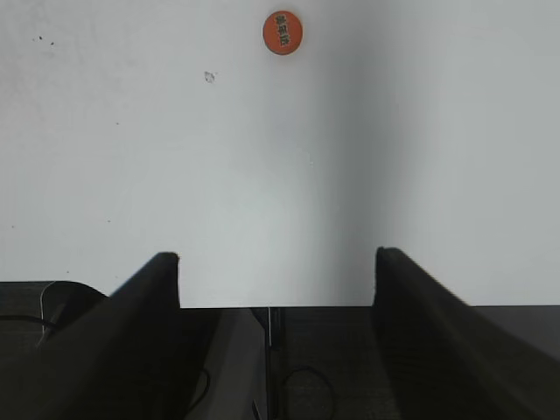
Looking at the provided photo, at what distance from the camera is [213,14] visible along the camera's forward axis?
32.2 centimetres

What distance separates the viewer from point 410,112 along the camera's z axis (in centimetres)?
32.8

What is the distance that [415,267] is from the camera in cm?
10.4

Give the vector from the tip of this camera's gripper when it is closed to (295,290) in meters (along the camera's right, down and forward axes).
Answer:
(0.012, 0.053, 0.230)

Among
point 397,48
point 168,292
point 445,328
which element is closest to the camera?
point 445,328

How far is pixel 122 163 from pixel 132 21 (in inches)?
4.22

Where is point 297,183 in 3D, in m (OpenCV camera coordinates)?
(0.013, -0.008, 0.339)

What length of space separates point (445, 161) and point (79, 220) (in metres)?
0.293

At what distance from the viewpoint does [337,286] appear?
1.146 feet

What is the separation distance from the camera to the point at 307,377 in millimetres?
1214

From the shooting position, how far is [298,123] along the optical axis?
33.2 centimetres

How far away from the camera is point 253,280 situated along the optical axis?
0.351 metres

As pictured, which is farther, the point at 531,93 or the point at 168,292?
the point at 531,93

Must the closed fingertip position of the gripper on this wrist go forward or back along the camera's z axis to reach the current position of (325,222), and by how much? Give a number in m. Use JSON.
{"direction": "forward", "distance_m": 0.221}

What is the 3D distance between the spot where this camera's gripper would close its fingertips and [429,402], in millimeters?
50

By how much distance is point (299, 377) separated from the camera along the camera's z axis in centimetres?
121.5

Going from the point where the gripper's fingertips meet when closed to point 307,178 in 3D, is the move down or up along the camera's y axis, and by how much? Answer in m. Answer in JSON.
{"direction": "up", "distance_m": 0.038}

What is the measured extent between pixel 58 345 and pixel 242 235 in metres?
0.270

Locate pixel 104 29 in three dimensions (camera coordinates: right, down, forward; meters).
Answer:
(-0.133, -0.124, 0.326)

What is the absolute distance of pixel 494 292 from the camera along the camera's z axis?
0.346 m

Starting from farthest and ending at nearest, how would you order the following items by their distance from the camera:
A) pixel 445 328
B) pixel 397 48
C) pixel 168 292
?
pixel 397 48 → pixel 168 292 → pixel 445 328

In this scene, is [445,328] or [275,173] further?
[275,173]

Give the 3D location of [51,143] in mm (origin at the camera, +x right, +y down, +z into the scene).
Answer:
(-181, -40, 339)

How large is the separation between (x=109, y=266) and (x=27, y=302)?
0.907 m

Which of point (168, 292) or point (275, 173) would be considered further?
point (275, 173)

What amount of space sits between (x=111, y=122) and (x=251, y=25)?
13.1cm

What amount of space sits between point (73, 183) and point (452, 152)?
298 millimetres
